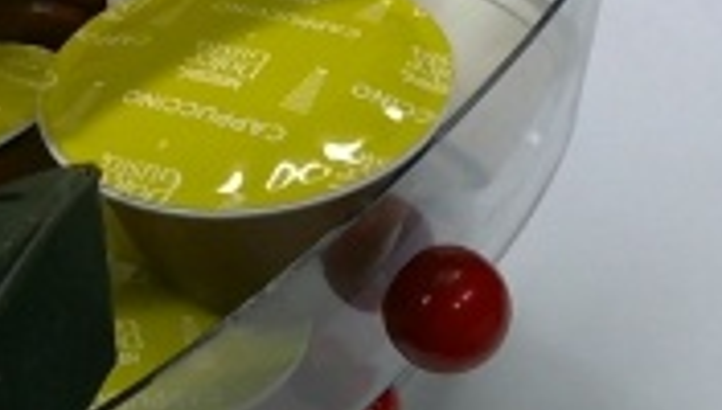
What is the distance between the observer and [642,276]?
10.65 inches

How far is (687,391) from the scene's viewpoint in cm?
24.8

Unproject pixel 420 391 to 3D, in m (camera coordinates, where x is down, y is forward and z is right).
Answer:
(0.053, 0.257, 0.017)

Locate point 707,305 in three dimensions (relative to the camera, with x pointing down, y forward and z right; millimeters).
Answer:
(29, 262, 102)

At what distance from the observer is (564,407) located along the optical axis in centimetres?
25.0

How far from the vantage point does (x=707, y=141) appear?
0.297 metres

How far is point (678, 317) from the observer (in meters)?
0.261

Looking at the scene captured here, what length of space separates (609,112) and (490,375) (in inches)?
4.27

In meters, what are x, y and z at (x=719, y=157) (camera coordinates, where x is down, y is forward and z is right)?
(-0.016, 0.293, 0.119)

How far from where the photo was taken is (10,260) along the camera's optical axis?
3.02 inches

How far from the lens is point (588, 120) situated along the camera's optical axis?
309 mm

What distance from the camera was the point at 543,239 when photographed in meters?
0.282

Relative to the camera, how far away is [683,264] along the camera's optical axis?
0.890ft
